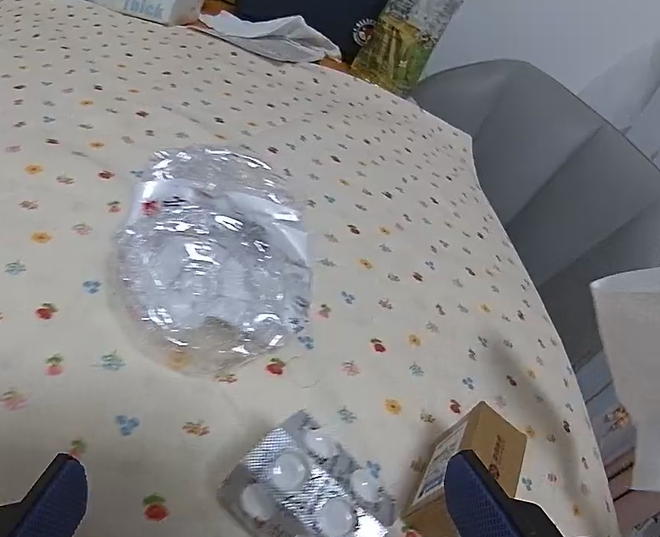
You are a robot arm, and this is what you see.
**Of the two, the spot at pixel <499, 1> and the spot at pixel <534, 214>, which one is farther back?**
The spot at pixel <499, 1>.

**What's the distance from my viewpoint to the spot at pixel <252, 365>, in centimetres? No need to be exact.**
17 cm.

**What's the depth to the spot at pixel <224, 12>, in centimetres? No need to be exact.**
56 cm.

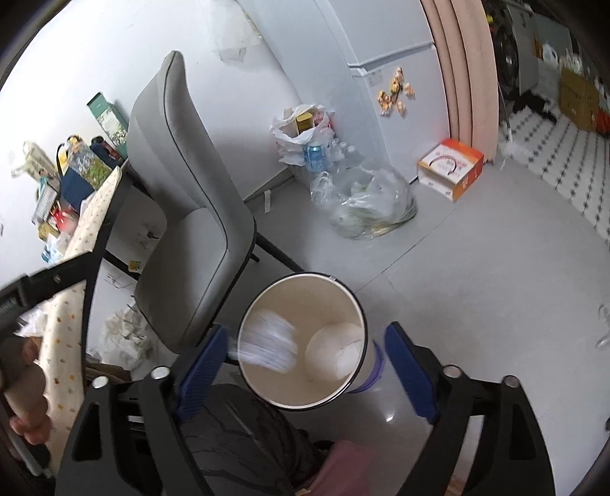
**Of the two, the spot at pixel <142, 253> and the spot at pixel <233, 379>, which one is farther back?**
The spot at pixel <142, 253>.

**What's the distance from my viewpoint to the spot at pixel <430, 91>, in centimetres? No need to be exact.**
63 cm.

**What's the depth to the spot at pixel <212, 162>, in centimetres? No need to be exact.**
42 cm.

